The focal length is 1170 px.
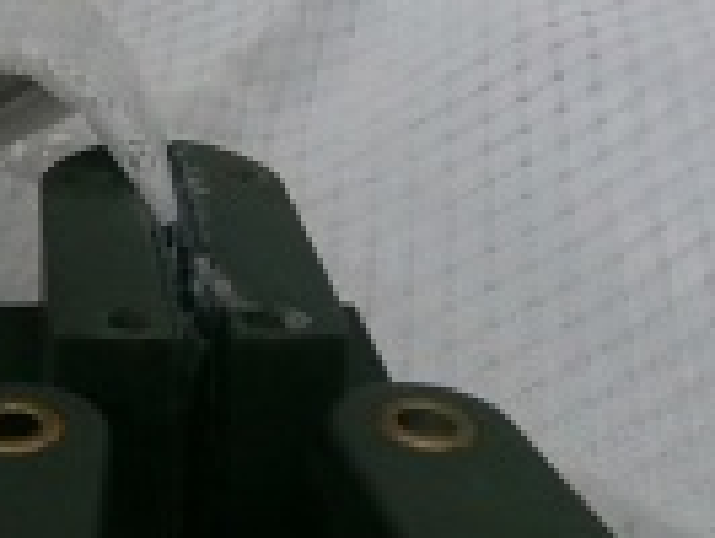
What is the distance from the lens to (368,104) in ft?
0.707

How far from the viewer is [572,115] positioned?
21.3 centimetres

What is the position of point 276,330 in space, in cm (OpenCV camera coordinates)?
(-0.6, 0.4, 8.2)

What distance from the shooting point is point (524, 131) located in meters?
0.211

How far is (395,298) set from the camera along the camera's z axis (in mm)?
187

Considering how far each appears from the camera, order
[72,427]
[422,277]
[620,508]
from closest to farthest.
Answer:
[72,427], [620,508], [422,277]

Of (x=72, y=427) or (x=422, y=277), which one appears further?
(x=422, y=277)

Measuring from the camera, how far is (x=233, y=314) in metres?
0.083

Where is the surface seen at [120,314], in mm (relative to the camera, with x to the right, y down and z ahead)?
(-17, 3, 82)

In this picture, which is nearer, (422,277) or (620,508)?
(620,508)

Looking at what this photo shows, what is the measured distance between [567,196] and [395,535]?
14.1 cm

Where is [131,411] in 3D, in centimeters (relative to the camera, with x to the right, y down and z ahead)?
(-1.6, 1.0, 8.0)

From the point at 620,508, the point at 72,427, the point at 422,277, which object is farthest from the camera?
the point at 422,277

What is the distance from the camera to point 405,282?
189 millimetres

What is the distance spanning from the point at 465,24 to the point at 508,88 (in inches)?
0.74

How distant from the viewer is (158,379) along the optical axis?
0.263 feet

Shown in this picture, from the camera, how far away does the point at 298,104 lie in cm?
21.6

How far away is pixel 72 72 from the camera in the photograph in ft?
0.379

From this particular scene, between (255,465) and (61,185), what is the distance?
36 mm

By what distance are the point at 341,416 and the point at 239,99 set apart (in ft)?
0.485

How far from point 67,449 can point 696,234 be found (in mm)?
144

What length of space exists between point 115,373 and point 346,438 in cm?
1.7
